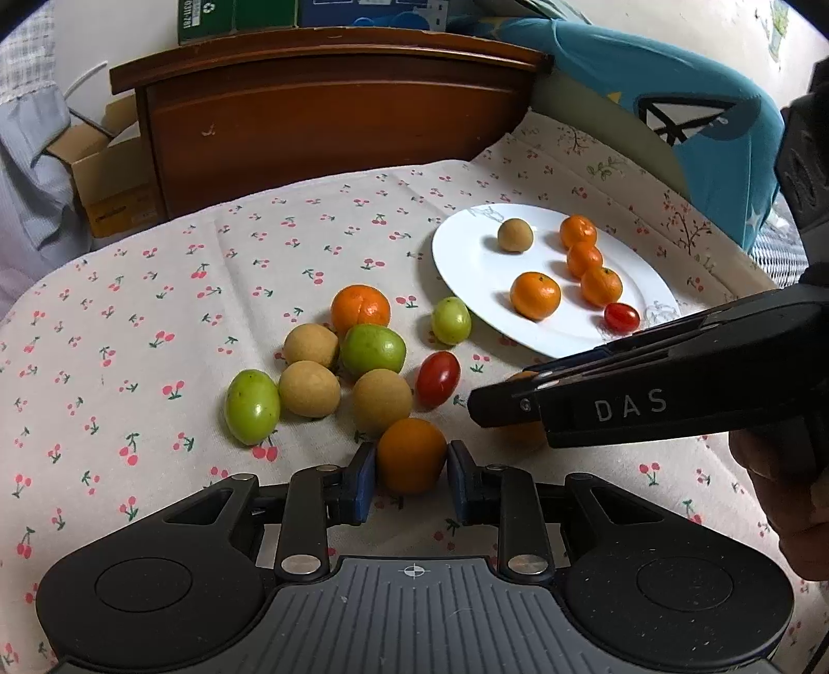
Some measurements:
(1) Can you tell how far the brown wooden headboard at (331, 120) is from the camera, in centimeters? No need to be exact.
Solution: 35
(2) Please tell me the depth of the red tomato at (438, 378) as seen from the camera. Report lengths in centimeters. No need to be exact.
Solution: 19
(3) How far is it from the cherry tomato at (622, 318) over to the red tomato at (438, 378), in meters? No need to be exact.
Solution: 0.14
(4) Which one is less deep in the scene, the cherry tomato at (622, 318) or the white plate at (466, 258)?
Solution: cherry tomato
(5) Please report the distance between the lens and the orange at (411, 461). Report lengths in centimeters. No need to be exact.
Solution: 14
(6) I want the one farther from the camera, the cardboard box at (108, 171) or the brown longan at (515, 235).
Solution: cardboard box
